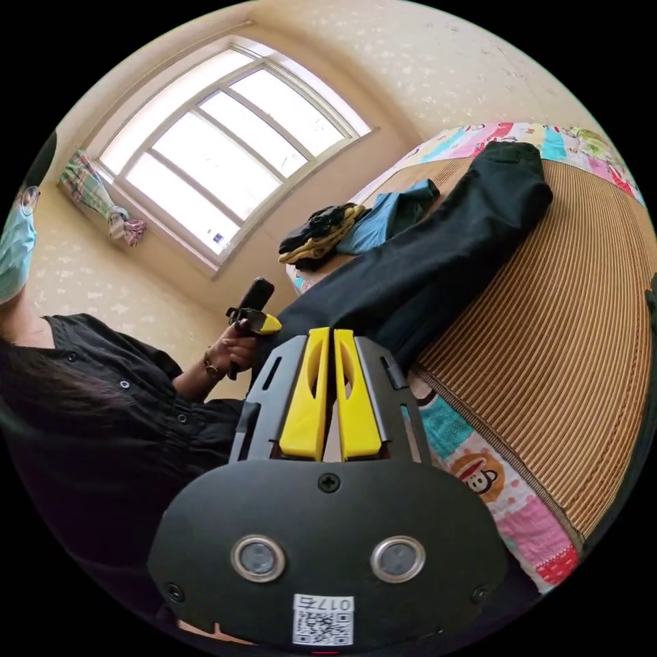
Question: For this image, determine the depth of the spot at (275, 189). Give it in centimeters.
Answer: 115.9 cm.

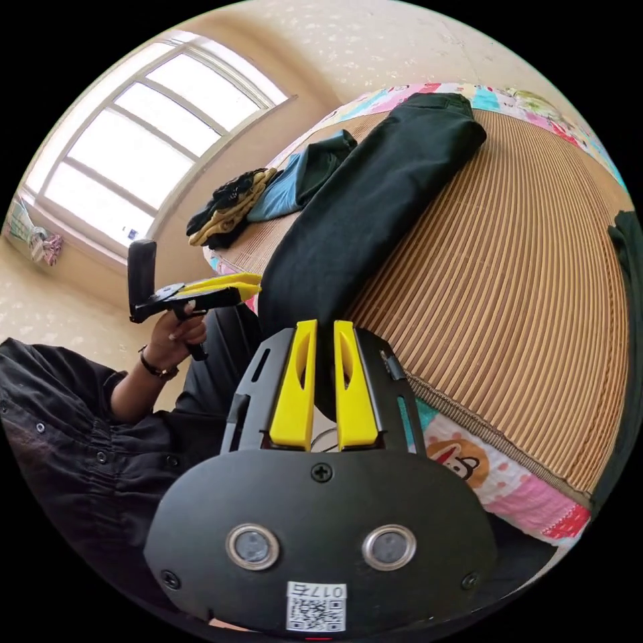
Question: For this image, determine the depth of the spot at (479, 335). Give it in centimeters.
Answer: 12.1 cm.

